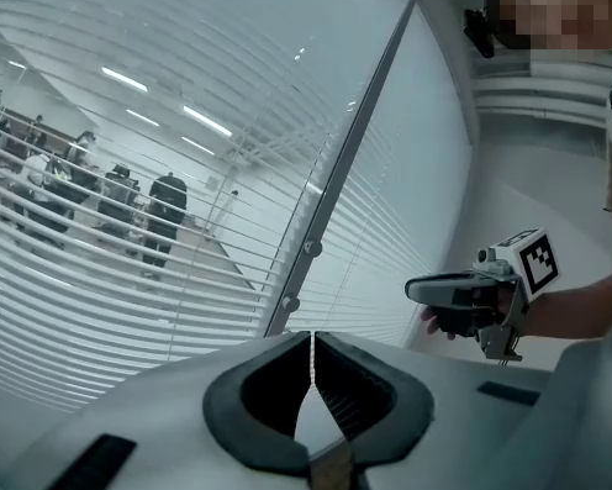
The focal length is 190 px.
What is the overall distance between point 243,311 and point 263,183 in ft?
0.71

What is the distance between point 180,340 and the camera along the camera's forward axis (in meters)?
0.25

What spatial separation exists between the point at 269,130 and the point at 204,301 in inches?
10.96

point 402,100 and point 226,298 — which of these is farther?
point 402,100

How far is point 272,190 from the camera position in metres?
0.28

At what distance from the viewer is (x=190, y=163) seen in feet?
0.67

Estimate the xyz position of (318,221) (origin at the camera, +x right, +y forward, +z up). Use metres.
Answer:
(0.024, 0.344, 0.044)

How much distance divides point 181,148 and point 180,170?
0.03 meters

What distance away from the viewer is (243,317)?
30.7 cm

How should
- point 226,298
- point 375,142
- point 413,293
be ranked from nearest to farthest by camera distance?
point 413,293
point 226,298
point 375,142

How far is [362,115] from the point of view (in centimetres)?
33.4

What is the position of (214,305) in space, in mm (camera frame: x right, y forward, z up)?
(-146, 272, -96)

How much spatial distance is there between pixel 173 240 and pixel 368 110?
17.30 inches

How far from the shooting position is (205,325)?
269 mm

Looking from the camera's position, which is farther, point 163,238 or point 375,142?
point 375,142

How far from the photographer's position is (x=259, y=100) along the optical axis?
0.743ft

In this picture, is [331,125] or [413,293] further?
[331,125]

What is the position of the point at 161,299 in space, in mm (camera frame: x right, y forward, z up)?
(-205, 221, -77)

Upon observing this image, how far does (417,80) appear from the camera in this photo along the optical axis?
44.1 centimetres

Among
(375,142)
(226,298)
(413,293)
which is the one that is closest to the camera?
(413,293)

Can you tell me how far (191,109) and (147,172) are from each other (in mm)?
96

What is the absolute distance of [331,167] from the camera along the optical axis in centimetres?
33.3

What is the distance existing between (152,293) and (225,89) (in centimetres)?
29.5
